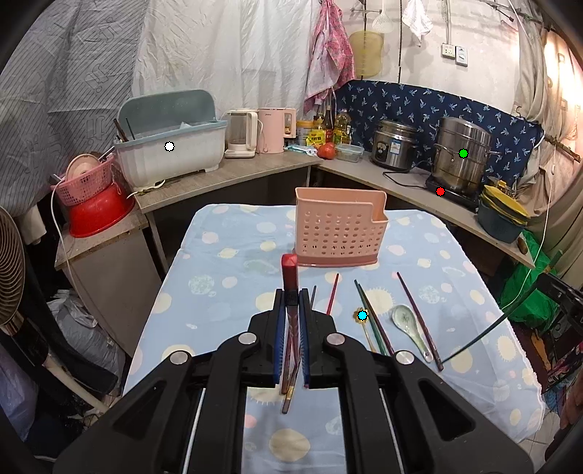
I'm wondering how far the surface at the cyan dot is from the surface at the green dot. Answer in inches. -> around 33.8 in
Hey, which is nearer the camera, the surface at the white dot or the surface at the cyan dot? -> the surface at the cyan dot
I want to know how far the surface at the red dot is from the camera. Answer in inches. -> around 33.1 in
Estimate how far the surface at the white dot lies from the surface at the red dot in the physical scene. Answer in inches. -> around 42.9 in
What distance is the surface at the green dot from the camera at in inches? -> around 27.6 in
